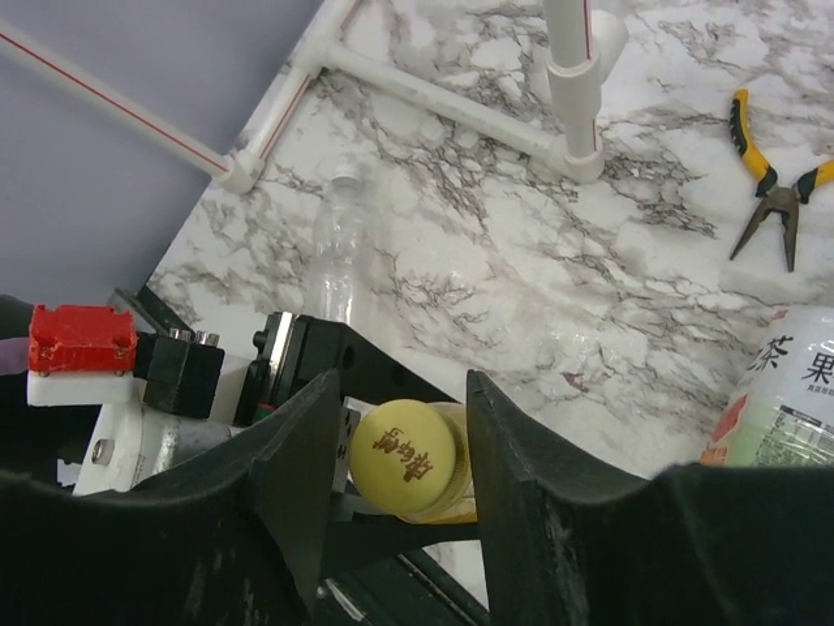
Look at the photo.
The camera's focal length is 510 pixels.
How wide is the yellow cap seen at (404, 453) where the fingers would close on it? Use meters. 0.027
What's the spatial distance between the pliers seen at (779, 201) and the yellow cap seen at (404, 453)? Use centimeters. 42.6
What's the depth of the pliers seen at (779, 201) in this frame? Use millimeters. 409
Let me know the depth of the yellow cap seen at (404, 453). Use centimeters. 12.9
